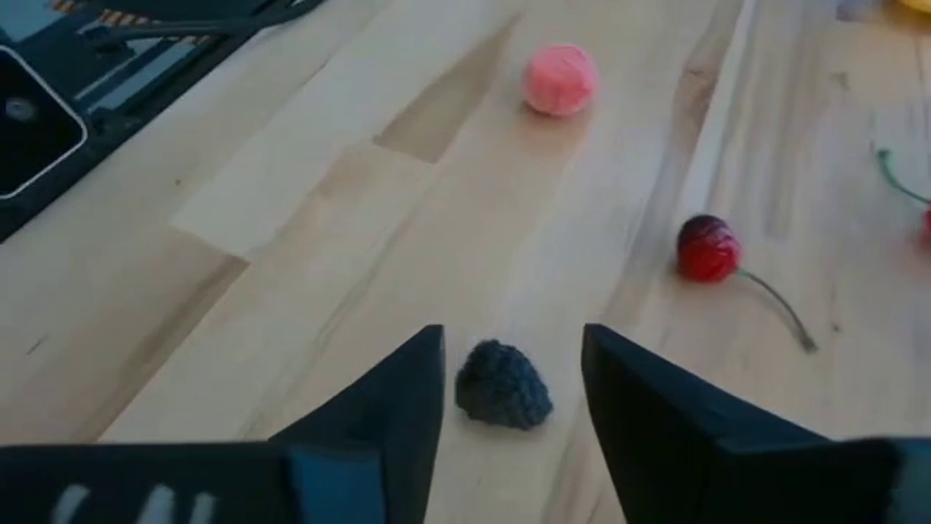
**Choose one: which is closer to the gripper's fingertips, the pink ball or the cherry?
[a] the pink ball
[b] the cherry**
[b]

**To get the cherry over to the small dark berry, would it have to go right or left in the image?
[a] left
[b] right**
[a]

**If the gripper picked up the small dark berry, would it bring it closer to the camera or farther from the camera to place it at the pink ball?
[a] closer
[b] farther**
[b]

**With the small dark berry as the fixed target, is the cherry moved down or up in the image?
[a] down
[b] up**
[a]

